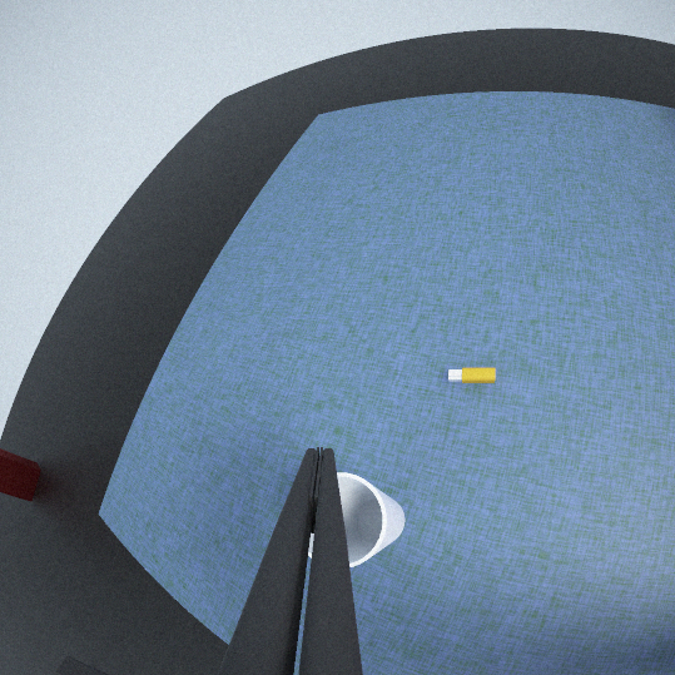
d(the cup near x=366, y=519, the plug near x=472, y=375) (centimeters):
18.7
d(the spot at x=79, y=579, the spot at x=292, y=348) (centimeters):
212.0
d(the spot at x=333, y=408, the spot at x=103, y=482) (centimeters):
184.8
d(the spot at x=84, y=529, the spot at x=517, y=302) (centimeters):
227.5
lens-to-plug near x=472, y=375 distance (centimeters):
34.5
